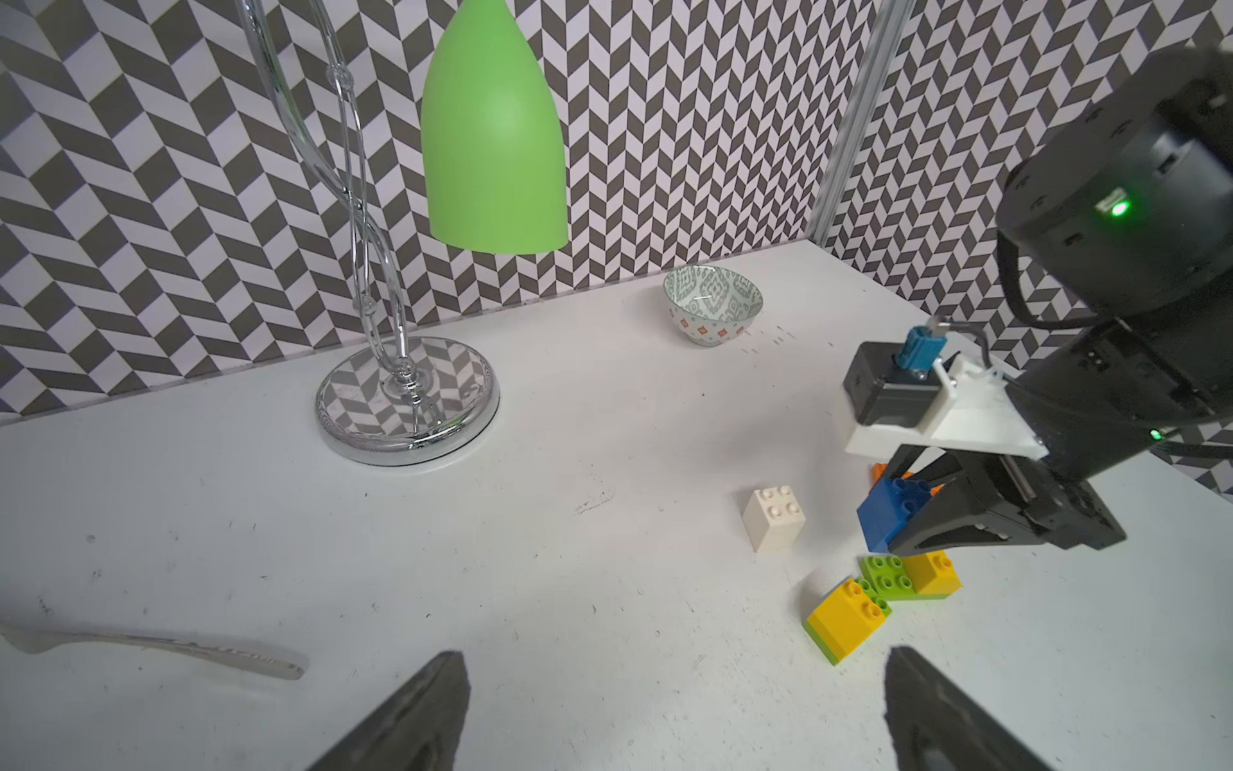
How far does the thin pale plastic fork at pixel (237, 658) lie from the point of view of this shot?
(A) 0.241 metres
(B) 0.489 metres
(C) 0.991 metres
A
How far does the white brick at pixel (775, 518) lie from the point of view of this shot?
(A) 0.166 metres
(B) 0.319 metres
B
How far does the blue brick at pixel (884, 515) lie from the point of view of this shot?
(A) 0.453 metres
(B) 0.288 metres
B
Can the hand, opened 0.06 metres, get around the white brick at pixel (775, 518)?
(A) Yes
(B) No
A
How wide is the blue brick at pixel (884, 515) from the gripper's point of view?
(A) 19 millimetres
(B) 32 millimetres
B
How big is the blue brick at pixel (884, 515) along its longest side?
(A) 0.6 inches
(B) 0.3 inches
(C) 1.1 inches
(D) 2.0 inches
D
